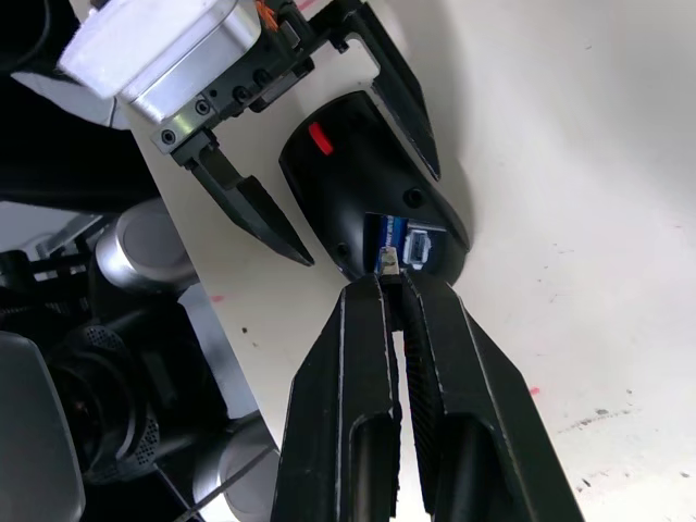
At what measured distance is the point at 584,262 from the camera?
0.182 meters

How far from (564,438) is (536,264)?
0.077m

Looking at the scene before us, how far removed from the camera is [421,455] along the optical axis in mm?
66

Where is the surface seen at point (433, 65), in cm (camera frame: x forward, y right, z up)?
(19.9, 4.0, 9.0)

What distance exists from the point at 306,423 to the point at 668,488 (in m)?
0.193

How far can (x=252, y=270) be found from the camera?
235 millimetres

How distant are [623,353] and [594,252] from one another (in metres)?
0.044

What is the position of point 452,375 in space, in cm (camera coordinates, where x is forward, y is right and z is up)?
(6.3, 1.6, -1.7)

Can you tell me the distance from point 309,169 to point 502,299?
0.106 m

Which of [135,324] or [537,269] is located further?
[135,324]

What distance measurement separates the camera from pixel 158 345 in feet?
1.185

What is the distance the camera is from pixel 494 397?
0.202 feet

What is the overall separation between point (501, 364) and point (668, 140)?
160 millimetres

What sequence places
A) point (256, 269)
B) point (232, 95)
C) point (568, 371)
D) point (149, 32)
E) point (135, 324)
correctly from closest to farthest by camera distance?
point (149, 32) < point (232, 95) < point (568, 371) < point (256, 269) < point (135, 324)

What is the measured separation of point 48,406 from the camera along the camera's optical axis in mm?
245

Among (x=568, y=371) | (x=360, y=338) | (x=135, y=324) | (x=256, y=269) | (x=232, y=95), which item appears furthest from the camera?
(x=135, y=324)

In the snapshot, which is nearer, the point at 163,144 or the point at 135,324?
the point at 163,144

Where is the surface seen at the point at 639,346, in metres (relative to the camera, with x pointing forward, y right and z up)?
(0.176, 0.122, -0.036)

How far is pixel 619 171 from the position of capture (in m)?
0.176

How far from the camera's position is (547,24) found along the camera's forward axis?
18.3 centimetres

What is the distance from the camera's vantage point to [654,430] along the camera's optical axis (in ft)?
0.576

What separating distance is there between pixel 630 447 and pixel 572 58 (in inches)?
6.54

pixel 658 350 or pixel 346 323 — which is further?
pixel 658 350
